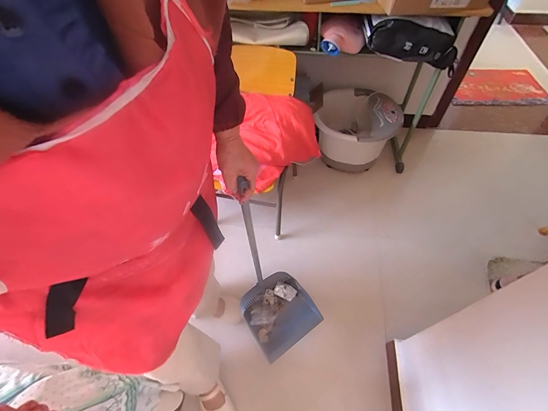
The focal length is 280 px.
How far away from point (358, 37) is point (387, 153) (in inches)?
34.92

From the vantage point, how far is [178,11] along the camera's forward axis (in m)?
0.21

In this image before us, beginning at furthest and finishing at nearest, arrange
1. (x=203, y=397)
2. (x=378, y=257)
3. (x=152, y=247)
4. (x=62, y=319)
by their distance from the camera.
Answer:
(x=378, y=257) → (x=203, y=397) → (x=62, y=319) → (x=152, y=247)

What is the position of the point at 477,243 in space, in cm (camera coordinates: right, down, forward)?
(103.1, 19.2, 137.2)

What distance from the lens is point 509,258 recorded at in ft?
3.91

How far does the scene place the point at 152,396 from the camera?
0.71 metres

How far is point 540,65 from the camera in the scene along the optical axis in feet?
6.45

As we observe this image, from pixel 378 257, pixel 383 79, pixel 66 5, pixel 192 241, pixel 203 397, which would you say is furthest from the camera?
pixel 383 79

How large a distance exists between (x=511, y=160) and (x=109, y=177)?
2.09 m

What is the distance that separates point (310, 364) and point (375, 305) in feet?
1.08

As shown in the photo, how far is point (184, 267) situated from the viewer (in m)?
0.50

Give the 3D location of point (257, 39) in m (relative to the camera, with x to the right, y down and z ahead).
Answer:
(-0.057, -0.619, 1.054)

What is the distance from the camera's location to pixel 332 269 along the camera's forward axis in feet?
3.94

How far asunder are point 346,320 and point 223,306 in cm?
48.2

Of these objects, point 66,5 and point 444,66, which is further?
point 444,66

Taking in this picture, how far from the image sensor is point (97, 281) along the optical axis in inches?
14.73

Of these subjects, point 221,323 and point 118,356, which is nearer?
point 118,356

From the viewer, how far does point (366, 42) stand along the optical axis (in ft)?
3.33

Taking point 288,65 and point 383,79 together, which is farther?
point 383,79

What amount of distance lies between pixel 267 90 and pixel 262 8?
275 mm

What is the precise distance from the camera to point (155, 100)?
18.1 cm

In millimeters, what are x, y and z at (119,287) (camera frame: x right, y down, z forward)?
(-217, 117, 411)

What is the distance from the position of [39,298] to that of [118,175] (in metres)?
0.28
